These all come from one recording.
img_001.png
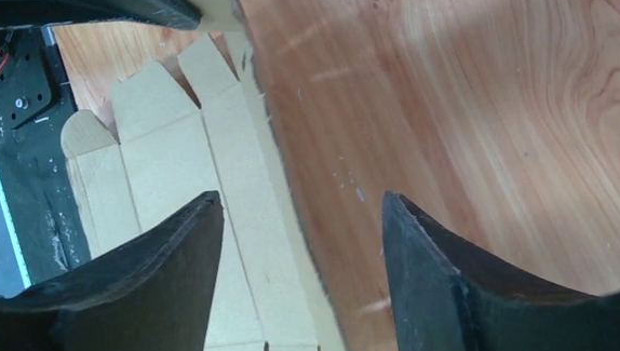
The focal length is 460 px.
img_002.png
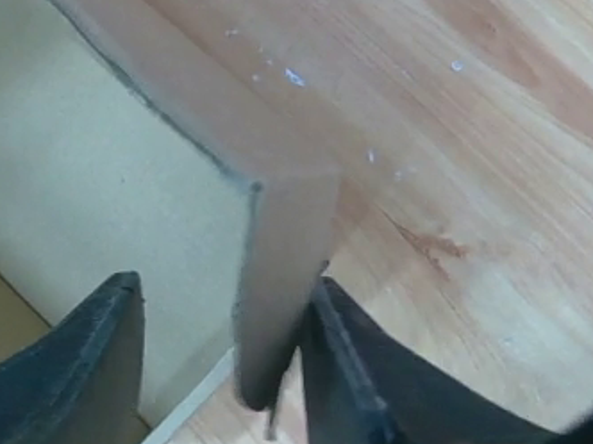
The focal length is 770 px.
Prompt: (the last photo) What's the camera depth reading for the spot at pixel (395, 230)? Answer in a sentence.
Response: The spot at pixel (395, 230) sits 0.261 m from the camera.

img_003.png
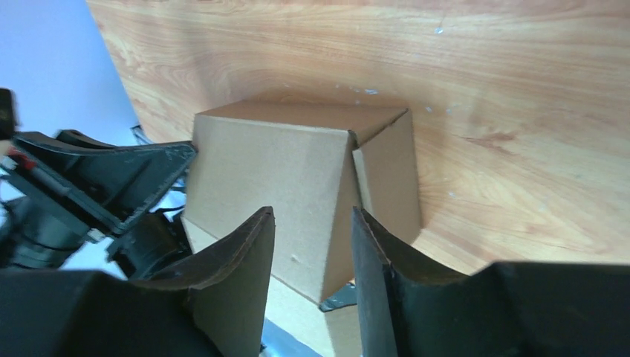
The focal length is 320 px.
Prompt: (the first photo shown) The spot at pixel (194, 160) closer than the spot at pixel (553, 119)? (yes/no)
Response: No.

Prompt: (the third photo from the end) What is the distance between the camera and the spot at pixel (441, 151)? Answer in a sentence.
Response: The camera depth at the spot at pixel (441, 151) is 0.277 m.

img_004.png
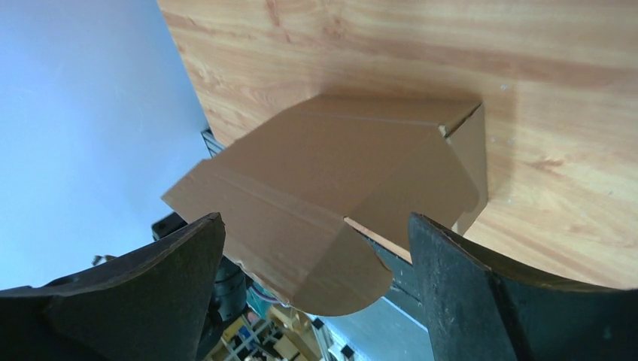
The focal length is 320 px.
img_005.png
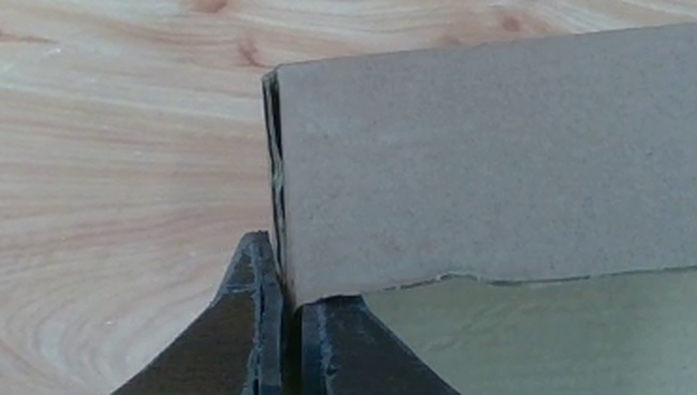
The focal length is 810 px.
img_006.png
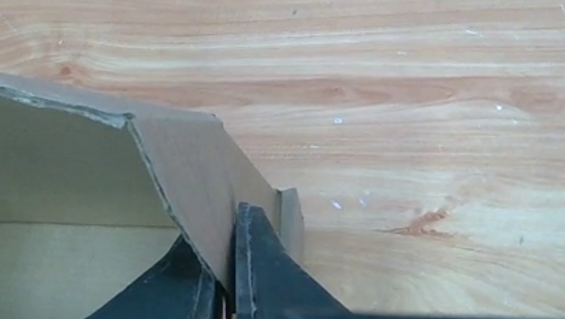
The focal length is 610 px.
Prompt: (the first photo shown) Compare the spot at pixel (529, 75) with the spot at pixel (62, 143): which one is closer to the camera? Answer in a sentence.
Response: When the spot at pixel (529, 75) and the spot at pixel (62, 143) are compared by distance to the camera, the closer is the spot at pixel (529, 75).

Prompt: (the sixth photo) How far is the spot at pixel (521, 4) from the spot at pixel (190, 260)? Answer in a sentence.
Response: Taking depth into account, the spot at pixel (521, 4) and the spot at pixel (190, 260) are 0.240 m apart.

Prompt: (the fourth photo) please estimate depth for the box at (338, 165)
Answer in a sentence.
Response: From where the picture was taken, the box at (338, 165) is about 0.219 m away.

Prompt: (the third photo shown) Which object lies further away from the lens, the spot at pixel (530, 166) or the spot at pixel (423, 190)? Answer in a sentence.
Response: When the spot at pixel (530, 166) and the spot at pixel (423, 190) are compared by camera distance, the farther is the spot at pixel (423, 190).

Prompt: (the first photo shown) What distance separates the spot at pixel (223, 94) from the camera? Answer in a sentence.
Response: From the lens, the spot at pixel (223, 94) is about 0.336 m away.

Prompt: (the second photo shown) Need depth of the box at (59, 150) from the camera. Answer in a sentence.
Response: Measured from the camera, the box at (59, 150) is 0.280 m away.

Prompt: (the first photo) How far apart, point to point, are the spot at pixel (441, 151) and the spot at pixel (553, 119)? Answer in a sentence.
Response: The direct distance between the spot at pixel (441, 151) and the spot at pixel (553, 119) works out to 0.062 m.

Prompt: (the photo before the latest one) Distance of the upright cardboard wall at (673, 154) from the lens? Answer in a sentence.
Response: The distance from the camera to the upright cardboard wall at (673, 154) is 0.131 m.

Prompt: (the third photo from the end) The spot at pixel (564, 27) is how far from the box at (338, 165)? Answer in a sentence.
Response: The real-world distance between the box at (338, 165) and the spot at pixel (564, 27) is approximately 0.144 m.

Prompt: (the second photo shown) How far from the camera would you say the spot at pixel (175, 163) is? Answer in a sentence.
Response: The image puts the spot at pixel (175, 163) at a depth of 0.273 m.

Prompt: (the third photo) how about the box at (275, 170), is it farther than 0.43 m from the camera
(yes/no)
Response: No.

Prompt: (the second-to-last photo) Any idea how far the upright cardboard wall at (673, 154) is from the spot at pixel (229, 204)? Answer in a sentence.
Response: A straight line from the upright cardboard wall at (673, 154) to the spot at pixel (229, 204) would be 0.127 m long.

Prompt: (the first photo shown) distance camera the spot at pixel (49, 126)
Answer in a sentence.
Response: The distance from the camera to the spot at pixel (49, 126) comes out to 0.408 m.

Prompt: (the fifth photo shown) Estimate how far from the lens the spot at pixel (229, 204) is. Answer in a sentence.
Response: The camera sees the spot at pixel (229, 204) at a depth of 0.225 m.

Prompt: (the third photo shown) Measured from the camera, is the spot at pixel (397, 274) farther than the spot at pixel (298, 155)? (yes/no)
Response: No.

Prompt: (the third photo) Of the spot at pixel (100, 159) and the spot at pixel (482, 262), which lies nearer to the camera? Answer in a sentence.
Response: Between the spot at pixel (100, 159) and the spot at pixel (482, 262), the lens is nearest to the spot at pixel (482, 262).

